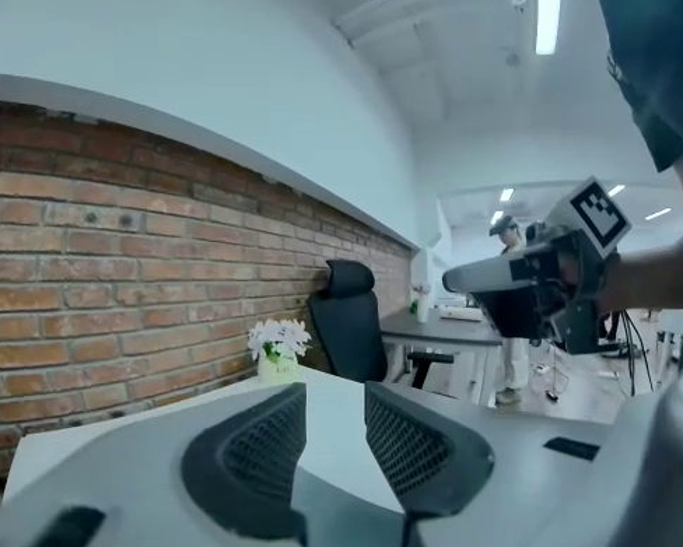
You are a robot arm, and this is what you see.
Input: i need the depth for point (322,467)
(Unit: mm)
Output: 260 mm
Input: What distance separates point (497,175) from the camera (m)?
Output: 1.987 m
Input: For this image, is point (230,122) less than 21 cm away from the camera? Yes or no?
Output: no
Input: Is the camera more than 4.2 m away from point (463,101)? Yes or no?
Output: no
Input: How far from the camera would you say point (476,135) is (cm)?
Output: 207.8 cm
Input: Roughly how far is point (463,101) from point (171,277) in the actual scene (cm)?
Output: 345.8 cm
